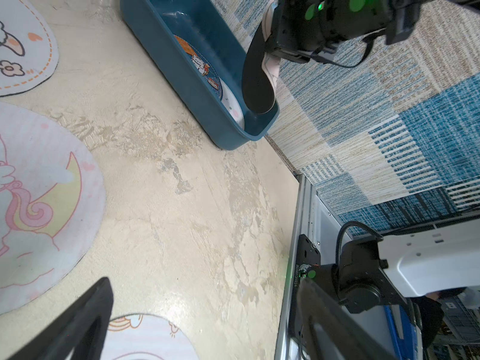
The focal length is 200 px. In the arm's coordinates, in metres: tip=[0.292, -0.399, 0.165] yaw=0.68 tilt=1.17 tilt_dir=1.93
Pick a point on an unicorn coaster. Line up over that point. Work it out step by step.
Unicorn coaster: at (3, 200)
Going straight down, the gripper lands at: (119, 304)
Error right in the picture ≈ -0.113 m
Error up in the picture ≈ 0.067 m
Picture right, in the arm's axes = (cos(yaw), sin(yaw)) = (cos(0.68), sin(0.68)) = (0.778, 0.629)
Picture up, in the arm's axes = (-sin(yaw), cos(yaw)) = (-0.629, 0.778)
Move = error right × picture right + error up × picture up = -0.113 × (0.778, 0.629) + 0.067 × (-0.629, 0.778) = (-0.130, -0.019) m
Target = tip + move = (0.292, -0.399) + (-0.130, -0.019) = (0.162, -0.418) m
Length of the move = √((-0.130)² + (-0.019)²) = 0.131 m
Lined up to begin with (within 0.02 m)? 0.131 ≥ 0.02, so no
